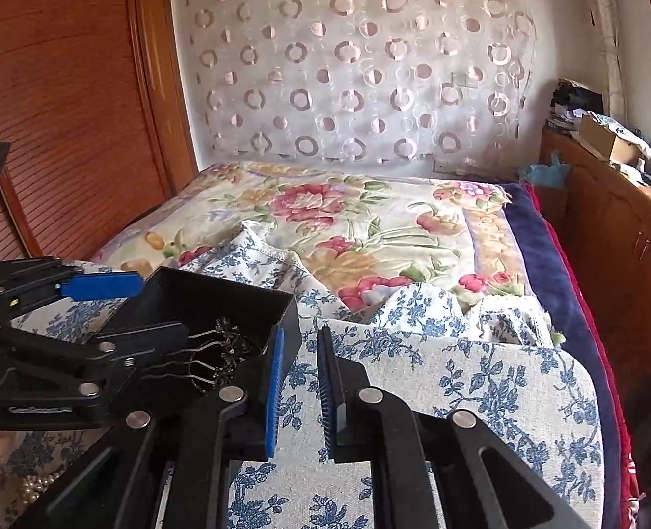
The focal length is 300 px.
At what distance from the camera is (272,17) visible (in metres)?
1.417

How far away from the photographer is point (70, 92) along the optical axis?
60.6cm

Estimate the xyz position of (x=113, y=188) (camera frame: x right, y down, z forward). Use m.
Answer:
(-0.797, -0.291, 0.917)

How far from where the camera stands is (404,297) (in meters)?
0.540

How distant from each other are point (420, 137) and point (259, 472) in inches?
77.06

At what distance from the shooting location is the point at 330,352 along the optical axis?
104 millimetres

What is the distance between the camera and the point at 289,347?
20.6 centimetres

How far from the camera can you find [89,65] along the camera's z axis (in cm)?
63.6

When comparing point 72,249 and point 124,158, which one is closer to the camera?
point 72,249

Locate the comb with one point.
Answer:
(229, 371)

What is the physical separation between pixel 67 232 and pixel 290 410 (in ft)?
3.323

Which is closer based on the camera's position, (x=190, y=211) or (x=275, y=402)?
(x=275, y=402)

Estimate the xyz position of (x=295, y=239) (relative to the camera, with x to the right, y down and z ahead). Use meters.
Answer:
(-0.087, -0.072, 0.881)

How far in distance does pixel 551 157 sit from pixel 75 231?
2.390m

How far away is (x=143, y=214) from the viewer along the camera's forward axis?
3.486 ft

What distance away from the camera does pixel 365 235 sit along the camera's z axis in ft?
2.931

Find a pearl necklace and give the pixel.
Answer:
(37,488)

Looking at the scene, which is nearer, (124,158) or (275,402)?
(275,402)

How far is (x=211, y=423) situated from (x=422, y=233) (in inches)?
35.21
